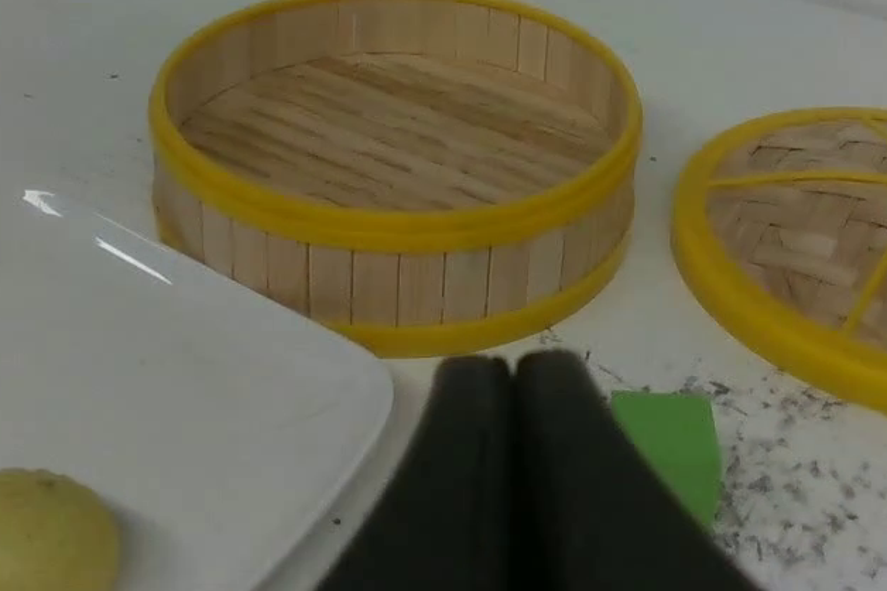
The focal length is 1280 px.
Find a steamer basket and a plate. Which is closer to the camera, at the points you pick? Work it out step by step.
Steamer basket: at (396, 123), depth ≈ 62.6 cm
Plate: at (26, 342), depth ≈ 50.6 cm
Compare the depths: 50.6 < 62.6
Closer: plate
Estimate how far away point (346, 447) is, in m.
0.456
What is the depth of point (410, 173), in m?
0.586
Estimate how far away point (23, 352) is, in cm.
50.0
